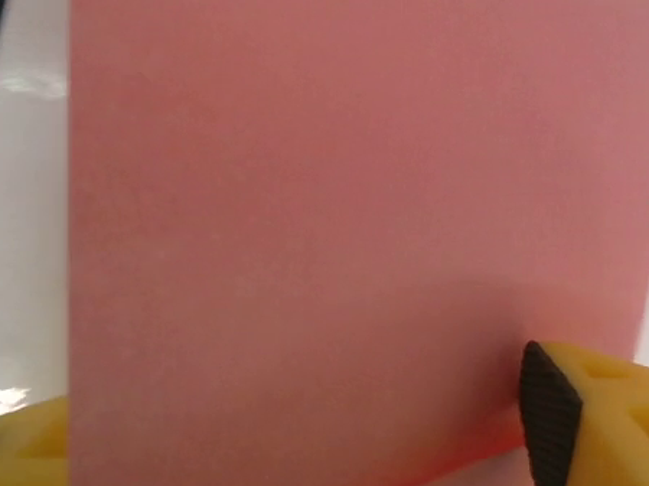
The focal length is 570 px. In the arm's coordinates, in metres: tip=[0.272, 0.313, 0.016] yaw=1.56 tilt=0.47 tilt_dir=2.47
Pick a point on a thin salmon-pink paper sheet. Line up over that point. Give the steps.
Thin salmon-pink paper sheet: at (387, 46)
Where the gripper would land: (371, 357)
Offset right in the image: about 0.004 m
Offset up in the image: about 0.054 m
Image right, in the arm's axes = (cos(yaw), sin(yaw)) = (cos(1.56), sin(1.56)) = (0.011, 1.000)
Image up, in the arm's axes = (-sin(yaw), cos(yaw)) = (-1.000, 0.011)
Move = offset right * image right + offset up * image up = 0.004 * (0.011, 1.000) + 0.054 * (-1.000, 0.011) = (-0.054, 0.005) m
Target = tip + move = (0.272, 0.313) + (-0.054, 0.005) = (0.218, 0.318) m
Length of the move = sqrt((-0.054)^2 + 0.005^2) = 0.054 m
Lined up to begin with (within 0.02 m)? 0.054 >= 0.02, so no
